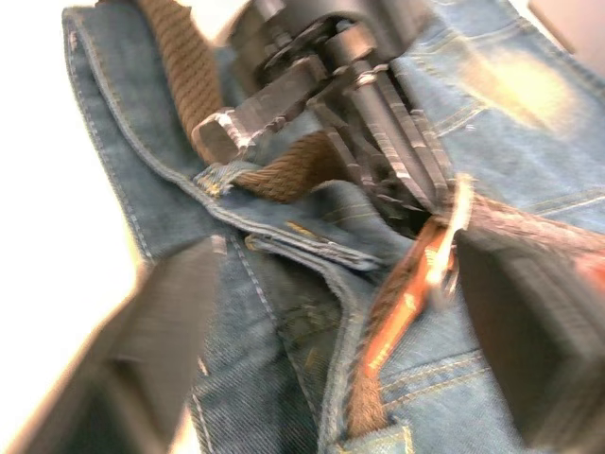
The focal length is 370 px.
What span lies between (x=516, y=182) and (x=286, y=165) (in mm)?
175

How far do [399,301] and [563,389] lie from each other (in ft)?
0.213

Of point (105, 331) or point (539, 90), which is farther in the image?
point (539, 90)

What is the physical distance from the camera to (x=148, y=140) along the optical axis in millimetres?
182

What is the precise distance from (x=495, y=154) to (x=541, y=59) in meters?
0.198

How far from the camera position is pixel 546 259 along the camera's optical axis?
70 mm

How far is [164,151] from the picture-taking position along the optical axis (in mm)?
180

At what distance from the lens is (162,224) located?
0.548 ft

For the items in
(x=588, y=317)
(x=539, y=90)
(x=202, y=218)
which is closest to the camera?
(x=588, y=317)

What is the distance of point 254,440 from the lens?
133mm

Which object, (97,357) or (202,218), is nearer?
(97,357)

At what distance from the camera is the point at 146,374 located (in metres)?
0.063

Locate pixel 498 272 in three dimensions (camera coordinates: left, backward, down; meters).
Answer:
(-0.040, -0.076, 0.010)

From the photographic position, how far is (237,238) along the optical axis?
6.67 inches

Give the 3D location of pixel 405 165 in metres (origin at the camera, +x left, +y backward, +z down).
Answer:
(-0.036, -0.129, -0.020)

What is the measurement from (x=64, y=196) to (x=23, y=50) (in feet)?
0.308

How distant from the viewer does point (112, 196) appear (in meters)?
0.169

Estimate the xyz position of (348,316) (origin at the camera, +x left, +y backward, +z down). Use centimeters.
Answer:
(-1.7, -14.0, 3.4)

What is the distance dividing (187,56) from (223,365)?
138 mm

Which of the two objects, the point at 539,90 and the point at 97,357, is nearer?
the point at 97,357

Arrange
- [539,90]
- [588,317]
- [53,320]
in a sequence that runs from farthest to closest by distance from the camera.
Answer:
[539,90], [53,320], [588,317]

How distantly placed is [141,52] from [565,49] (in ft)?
1.480

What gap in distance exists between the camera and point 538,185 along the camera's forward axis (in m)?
0.258
